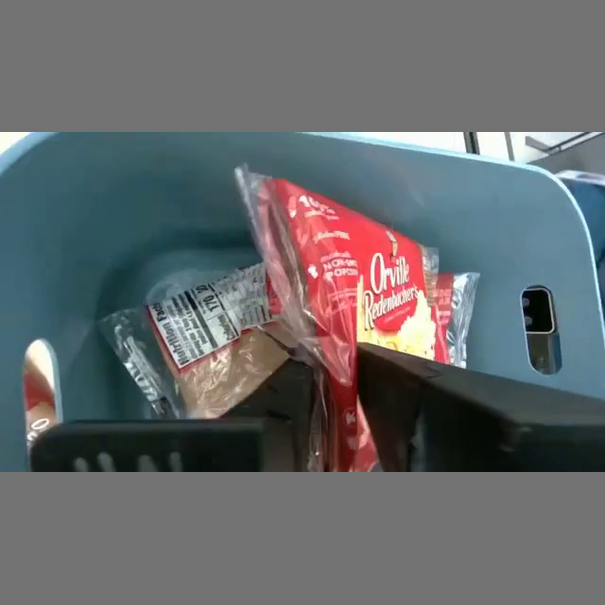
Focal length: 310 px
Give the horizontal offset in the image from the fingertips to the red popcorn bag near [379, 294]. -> 0.7 inches right, more or less.
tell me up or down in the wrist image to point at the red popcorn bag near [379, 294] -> Up in the wrist-cam view.
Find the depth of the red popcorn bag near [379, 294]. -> It's roughly 4.5 inches from the lens.
